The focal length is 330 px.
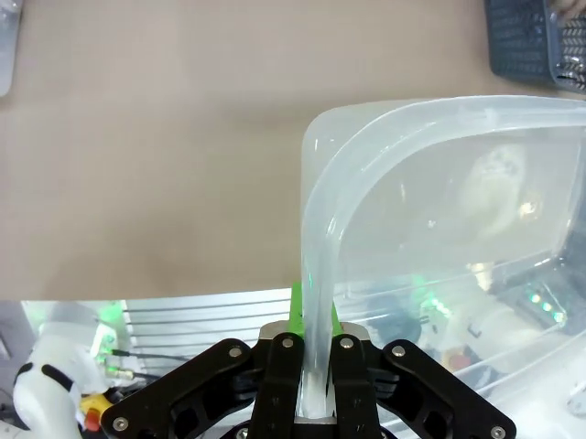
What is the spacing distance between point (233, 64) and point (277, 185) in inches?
6.08

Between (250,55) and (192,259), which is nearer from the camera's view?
(250,55)

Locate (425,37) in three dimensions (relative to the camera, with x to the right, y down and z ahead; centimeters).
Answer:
(17.7, -25.0, 37.1)

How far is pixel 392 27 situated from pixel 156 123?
31.3 centimetres

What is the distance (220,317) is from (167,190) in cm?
33.1

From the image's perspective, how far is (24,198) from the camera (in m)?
0.330

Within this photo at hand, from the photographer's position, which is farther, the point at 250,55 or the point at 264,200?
the point at 264,200

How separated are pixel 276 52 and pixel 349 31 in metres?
0.094

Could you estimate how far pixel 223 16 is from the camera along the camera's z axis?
1.040ft

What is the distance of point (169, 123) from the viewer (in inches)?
13.70

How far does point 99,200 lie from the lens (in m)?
0.358

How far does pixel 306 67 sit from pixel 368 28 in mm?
98

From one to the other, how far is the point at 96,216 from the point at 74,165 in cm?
7.0

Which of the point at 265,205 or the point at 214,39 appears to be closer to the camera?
the point at 214,39

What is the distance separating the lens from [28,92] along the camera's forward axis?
288mm

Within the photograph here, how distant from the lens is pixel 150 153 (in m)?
0.354

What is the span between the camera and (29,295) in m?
0.373

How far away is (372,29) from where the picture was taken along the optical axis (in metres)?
0.356

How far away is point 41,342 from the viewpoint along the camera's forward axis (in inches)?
17.06

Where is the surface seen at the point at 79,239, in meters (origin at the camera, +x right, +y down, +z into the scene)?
(-0.276, 0.019, 0.367)

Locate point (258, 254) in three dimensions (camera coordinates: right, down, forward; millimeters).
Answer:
(-45, 40, 430)
